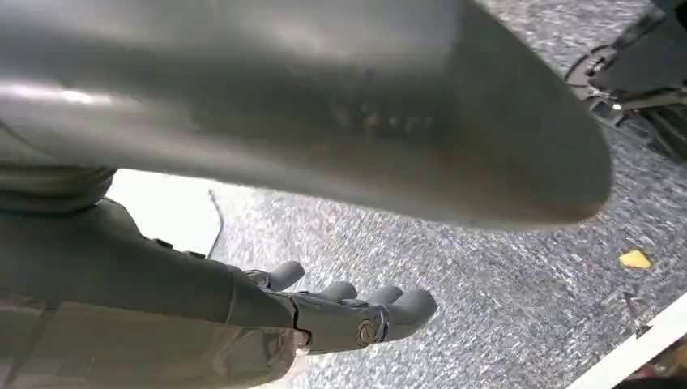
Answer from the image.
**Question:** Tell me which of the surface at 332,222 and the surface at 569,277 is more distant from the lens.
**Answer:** the surface at 332,222

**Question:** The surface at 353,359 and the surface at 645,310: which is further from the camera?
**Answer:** the surface at 353,359

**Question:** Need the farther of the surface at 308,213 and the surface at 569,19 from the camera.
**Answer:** the surface at 308,213

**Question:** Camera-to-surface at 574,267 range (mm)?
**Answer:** 502 mm

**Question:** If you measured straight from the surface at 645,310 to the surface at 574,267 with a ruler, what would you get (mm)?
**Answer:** 89 mm

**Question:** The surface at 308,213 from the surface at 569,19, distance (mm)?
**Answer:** 693 mm

